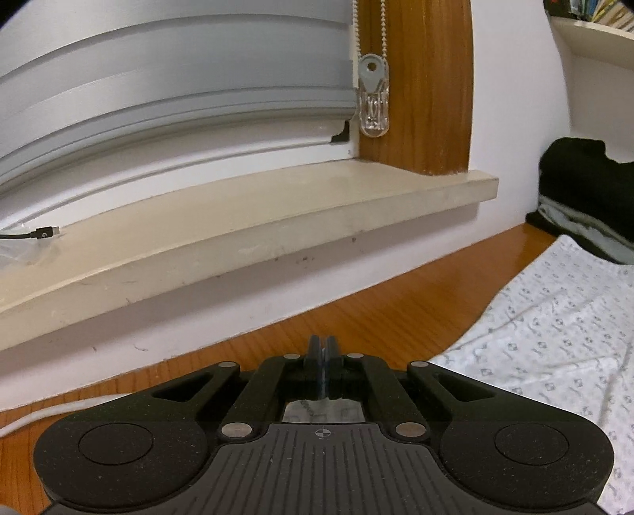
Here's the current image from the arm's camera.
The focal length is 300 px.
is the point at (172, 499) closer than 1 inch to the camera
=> no
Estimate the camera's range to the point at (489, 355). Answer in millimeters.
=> 205 millimeters
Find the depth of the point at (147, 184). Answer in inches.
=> 9.3 inches
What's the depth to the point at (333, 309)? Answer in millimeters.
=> 283 millimeters
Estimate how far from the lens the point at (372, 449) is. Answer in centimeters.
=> 5.6 centimeters
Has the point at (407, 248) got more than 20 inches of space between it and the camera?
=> no
